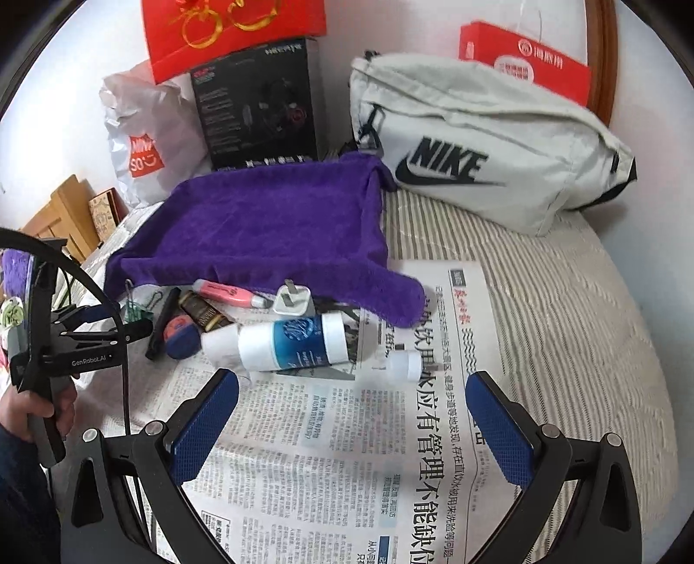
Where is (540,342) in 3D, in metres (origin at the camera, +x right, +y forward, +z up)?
(0.166, 0.191, -0.042)

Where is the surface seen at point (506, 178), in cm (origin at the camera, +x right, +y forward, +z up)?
(17.2, 24.2, 13.0)

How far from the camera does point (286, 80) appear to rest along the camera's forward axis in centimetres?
29.9

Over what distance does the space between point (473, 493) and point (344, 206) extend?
31.9 centimetres

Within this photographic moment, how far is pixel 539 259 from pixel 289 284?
0.910 feet

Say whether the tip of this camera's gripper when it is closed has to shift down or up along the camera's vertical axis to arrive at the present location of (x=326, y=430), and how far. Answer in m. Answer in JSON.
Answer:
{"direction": "down", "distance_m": 0.052}

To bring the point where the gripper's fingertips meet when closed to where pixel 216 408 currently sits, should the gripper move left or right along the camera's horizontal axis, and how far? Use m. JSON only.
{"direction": "left", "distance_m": 0.052}

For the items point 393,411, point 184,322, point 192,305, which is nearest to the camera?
point 393,411

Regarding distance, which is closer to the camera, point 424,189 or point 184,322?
point 184,322

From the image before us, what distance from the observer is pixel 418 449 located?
5.70 inches

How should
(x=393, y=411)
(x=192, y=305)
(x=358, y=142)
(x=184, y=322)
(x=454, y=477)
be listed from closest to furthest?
1. (x=454, y=477)
2. (x=393, y=411)
3. (x=184, y=322)
4. (x=192, y=305)
5. (x=358, y=142)

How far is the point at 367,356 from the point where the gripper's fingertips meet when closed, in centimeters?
7.0

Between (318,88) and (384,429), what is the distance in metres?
0.492

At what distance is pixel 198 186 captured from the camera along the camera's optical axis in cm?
36.7

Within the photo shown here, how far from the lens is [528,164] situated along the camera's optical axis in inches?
8.56

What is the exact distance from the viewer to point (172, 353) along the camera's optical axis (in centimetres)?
18.8

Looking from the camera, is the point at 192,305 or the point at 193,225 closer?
the point at 192,305

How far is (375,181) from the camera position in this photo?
301 mm

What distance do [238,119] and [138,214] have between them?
283 mm

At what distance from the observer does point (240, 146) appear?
390 millimetres

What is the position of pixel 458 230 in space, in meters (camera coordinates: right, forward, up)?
(0.124, 0.291, 0.077)

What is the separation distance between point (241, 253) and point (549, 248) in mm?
377

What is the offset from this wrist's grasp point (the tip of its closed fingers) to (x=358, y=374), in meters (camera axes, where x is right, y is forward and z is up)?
(0.003, 0.059, -0.021)

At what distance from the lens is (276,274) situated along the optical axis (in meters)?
0.220

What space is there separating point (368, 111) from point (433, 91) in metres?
0.089

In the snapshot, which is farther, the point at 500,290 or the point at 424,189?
the point at 424,189

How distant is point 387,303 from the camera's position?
206mm
